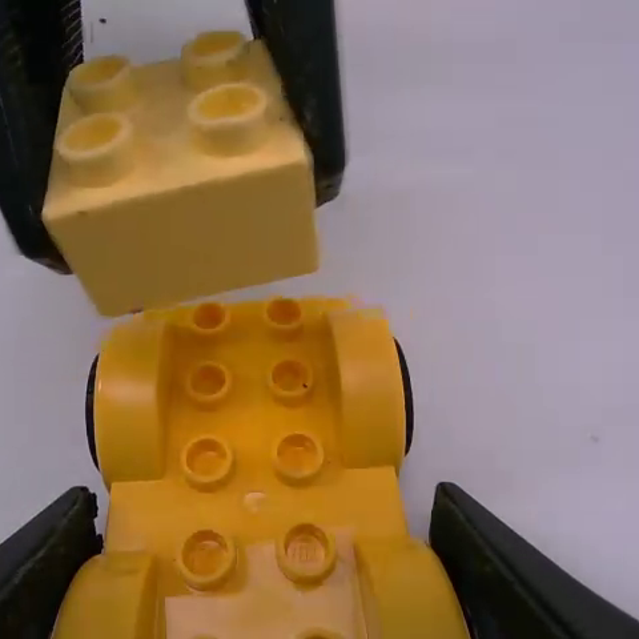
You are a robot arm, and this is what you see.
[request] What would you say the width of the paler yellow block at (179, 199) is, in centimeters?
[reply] 3.3 centimeters.
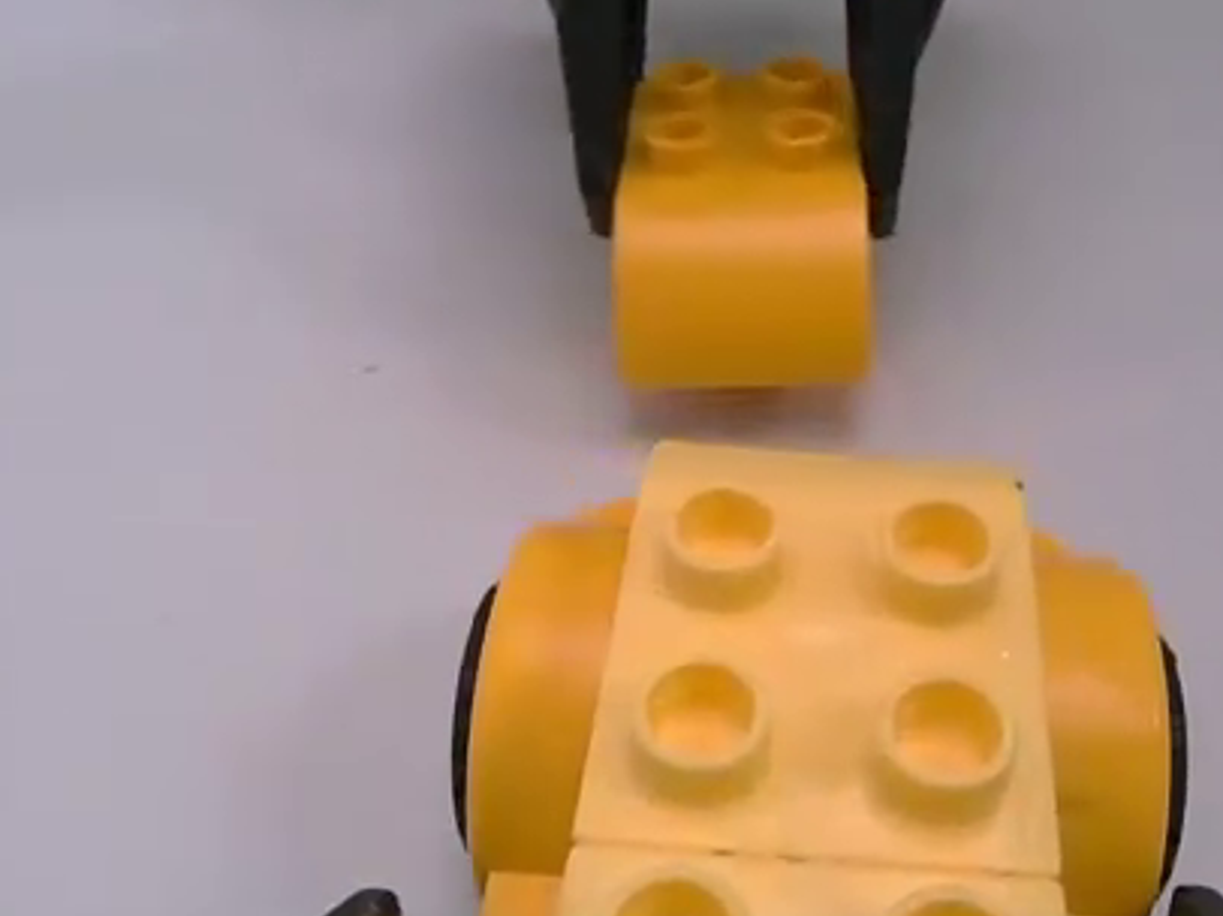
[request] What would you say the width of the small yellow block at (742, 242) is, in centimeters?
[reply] 3.1 centimeters.
